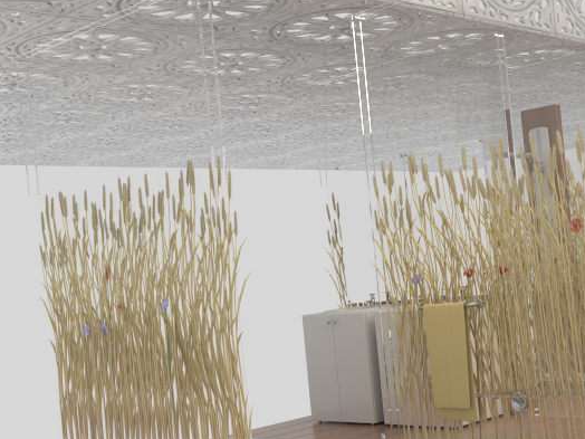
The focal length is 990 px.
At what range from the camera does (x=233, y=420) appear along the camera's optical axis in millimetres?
4903

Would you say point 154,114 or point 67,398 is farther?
point 67,398

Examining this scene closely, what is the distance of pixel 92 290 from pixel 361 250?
8.16ft

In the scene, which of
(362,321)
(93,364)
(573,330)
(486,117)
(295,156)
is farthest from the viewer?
(295,156)

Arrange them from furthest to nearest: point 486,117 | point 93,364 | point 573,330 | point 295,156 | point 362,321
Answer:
1. point 295,156
2. point 362,321
3. point 93,364
4. point 486,117
5. point 573,330

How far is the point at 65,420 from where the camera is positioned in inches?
238

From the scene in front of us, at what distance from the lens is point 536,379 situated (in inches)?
200

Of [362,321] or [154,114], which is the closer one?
[154,114]

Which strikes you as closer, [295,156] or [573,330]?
[573,330]

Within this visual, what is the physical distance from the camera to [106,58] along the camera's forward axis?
560 cm

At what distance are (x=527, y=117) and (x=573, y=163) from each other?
0.36m

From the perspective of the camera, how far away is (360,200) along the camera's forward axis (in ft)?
25.0

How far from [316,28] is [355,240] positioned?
5.47 feet

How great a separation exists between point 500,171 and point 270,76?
3632mm

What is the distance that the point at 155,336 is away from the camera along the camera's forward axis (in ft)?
17.6

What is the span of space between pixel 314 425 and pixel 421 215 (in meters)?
2.25

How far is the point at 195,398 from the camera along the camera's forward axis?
512cm

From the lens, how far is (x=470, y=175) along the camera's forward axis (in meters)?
5.35

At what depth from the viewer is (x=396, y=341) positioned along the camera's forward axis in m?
5.76

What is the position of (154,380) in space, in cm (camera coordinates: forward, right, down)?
(538, -74, 87)

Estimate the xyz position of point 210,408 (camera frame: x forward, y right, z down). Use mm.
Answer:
(5037, -417, 961)

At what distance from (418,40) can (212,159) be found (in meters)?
1.45

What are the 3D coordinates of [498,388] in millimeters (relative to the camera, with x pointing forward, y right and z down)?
(5246, 1109, 908)
